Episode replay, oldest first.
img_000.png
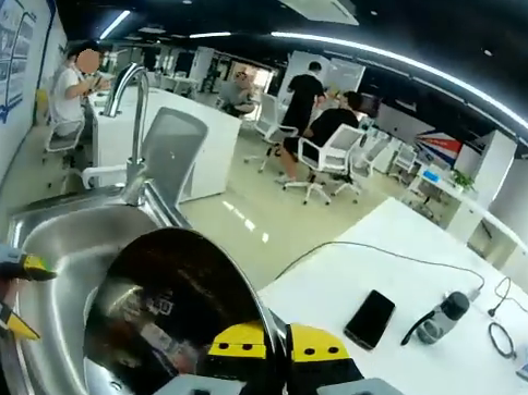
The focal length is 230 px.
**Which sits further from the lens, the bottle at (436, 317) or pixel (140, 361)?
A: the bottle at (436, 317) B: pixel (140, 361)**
A

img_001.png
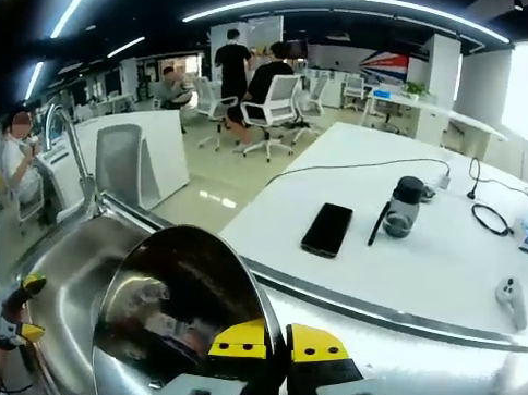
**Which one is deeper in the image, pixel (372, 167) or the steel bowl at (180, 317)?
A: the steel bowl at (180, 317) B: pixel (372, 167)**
B

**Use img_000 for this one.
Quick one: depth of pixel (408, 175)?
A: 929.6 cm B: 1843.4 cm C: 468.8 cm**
C

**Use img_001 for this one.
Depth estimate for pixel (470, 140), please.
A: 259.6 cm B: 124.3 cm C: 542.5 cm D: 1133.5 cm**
A

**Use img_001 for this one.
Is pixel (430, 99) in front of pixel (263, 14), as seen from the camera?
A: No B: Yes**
B

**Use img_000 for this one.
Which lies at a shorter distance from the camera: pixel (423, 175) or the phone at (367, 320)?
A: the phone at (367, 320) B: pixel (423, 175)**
A

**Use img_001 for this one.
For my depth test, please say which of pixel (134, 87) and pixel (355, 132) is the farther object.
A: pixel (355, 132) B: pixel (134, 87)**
B

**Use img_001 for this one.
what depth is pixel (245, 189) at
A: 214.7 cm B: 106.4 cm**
A

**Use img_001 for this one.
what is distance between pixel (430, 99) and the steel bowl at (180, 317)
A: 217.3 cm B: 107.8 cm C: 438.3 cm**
C

